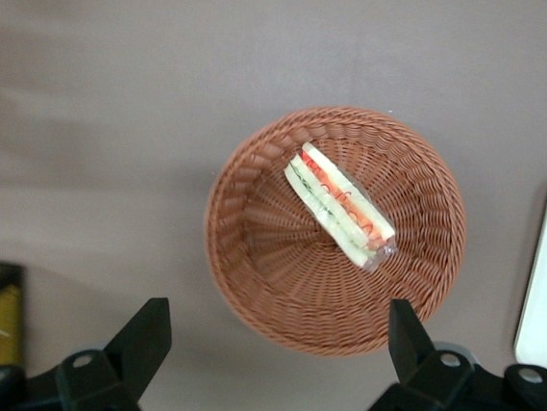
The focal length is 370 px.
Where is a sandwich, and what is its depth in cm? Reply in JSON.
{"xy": [338, 205], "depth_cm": 36.9}
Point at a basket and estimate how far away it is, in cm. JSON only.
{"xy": [251, 268], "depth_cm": 47.0}
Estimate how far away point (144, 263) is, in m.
0.486
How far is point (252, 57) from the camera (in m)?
0.438
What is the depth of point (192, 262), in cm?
48.5
